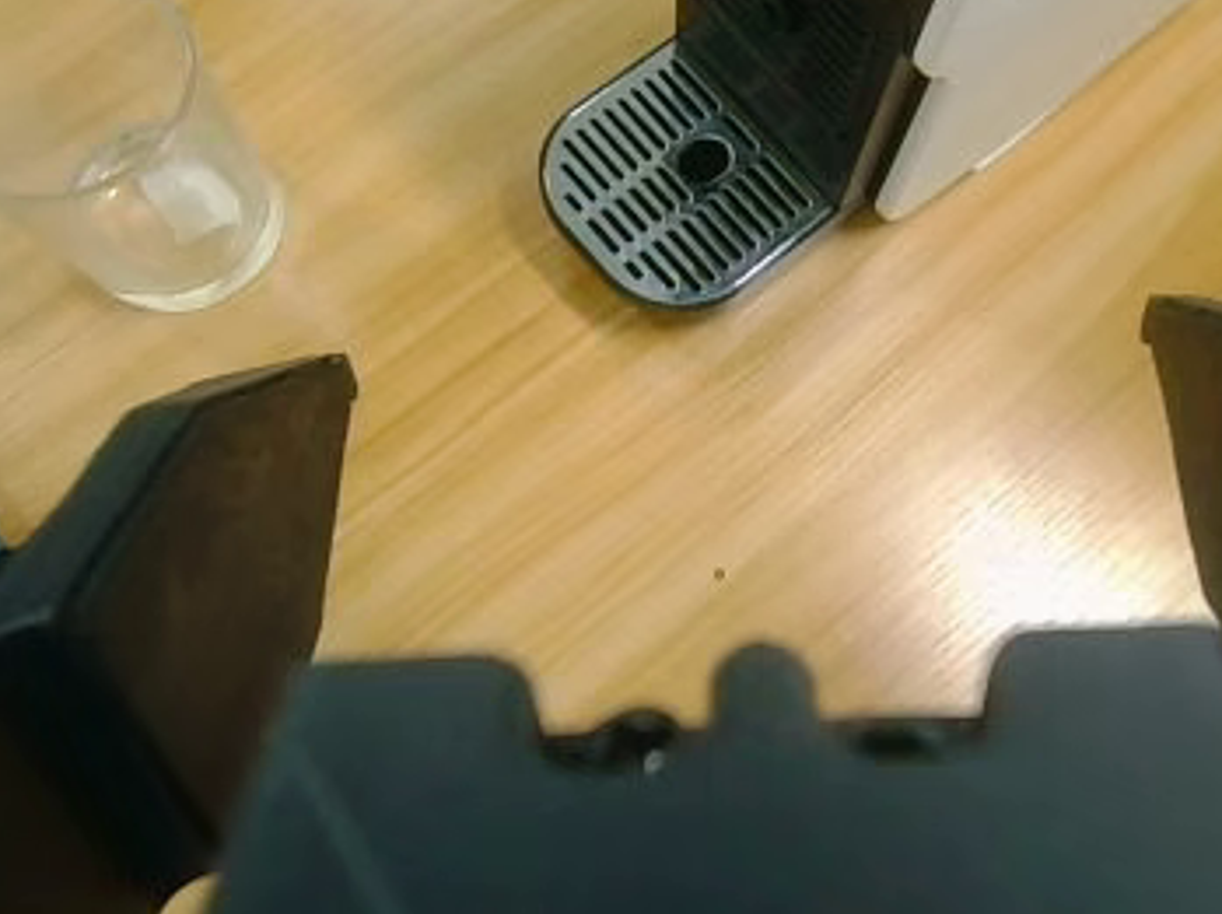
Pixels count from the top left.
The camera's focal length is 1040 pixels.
**Hey, how wide's the grate? Roughly is fine. Answer in a sentence.**
A gripper closing on the grate needs an opening of about 8 cm.

**Tell me the distance between the cup at pixel (64,103) and the grate at pixel (663,183). Roughly is fine. Answer in a sentence.**
The direct distance between the cup at pixel (64,103) and the grate at pixel (663,183) works out to 19 cm.

**Depth to the grate, please. Roughly is fine. Tell me briefly.**
The depth of the grate is 34 cm.

